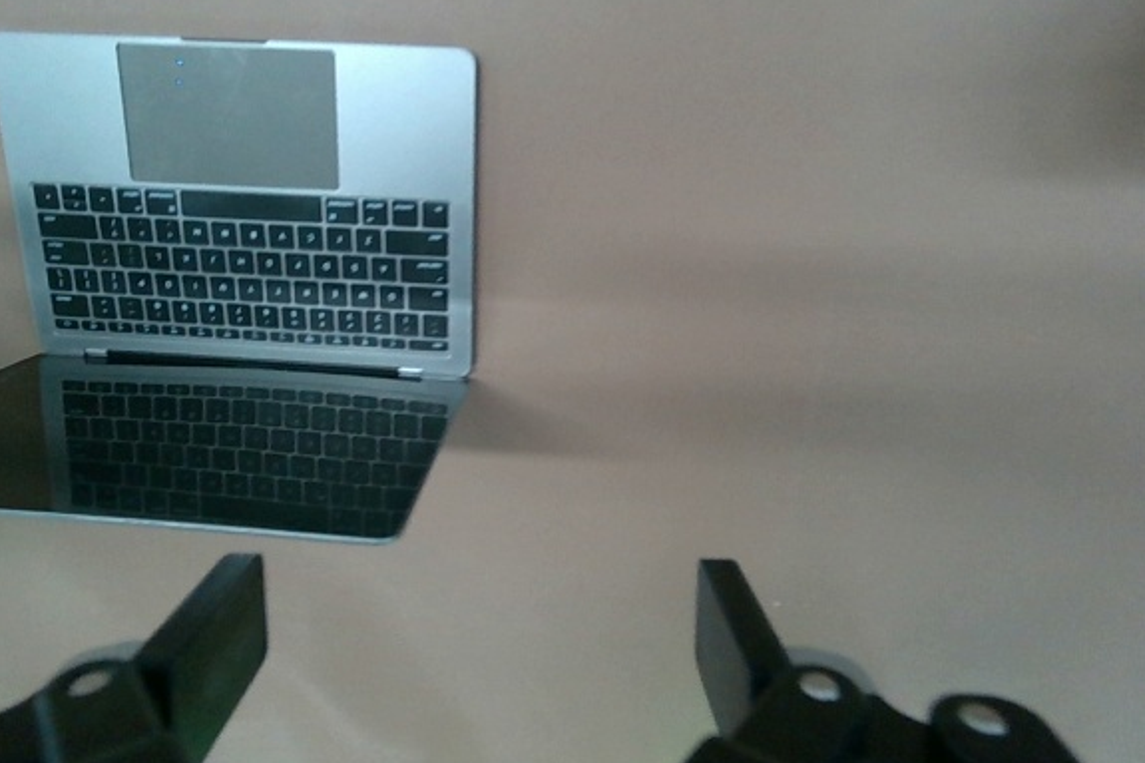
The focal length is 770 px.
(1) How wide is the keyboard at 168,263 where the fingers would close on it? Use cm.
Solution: 9.8 cm
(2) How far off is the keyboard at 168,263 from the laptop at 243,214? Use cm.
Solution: 6.4 cm
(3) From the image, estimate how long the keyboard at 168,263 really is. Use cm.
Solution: 27.0 cm
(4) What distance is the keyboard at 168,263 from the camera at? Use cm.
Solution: 50.3 cm
